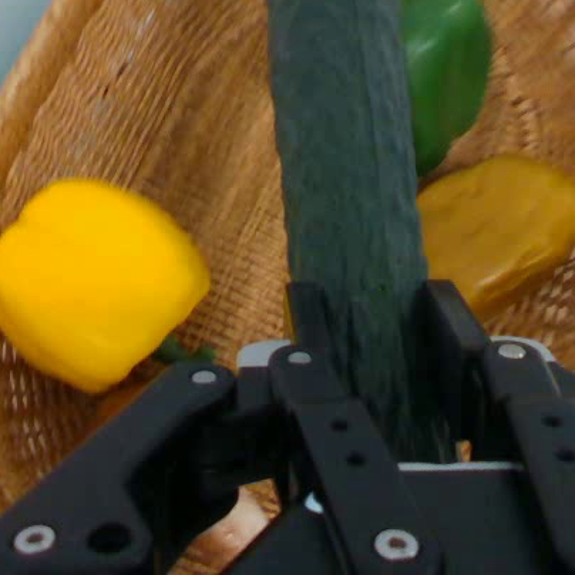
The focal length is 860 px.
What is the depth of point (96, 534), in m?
0.10
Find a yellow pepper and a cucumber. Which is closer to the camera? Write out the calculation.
Yellow pepper: pixel (96, 272), depth ≈ 31.5 cm
Cucumber: pixel (339, 76), depth ≈ 20.0 cm
Comparison: 20.0 < 31.5
Answer: cucumber
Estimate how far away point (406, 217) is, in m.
0.19
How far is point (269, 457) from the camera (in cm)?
14.8
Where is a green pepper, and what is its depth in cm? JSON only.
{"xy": [447, 34], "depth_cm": 34.2}
